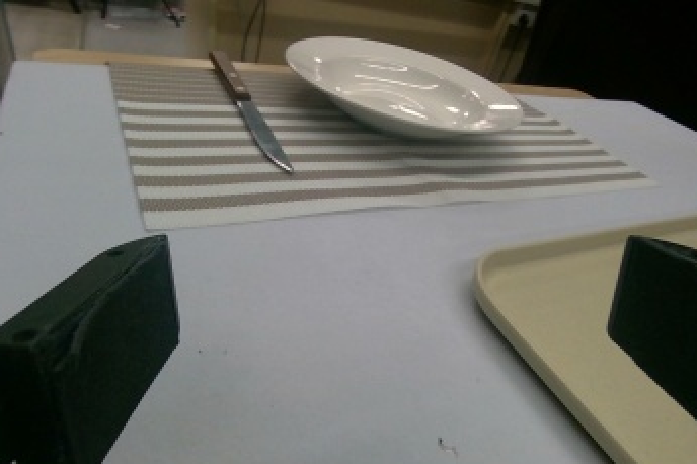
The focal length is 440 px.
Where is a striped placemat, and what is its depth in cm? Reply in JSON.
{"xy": [207, 181], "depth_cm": 25.4}
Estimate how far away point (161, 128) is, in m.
0.290
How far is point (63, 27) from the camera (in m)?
2.329
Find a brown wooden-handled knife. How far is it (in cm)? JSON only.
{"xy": [262, 132], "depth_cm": 31.2}
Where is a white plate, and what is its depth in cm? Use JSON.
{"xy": [410, 94], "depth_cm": 43.6}
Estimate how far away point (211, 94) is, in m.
0.356
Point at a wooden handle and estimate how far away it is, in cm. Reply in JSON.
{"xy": [225, 67], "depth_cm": 38.7}
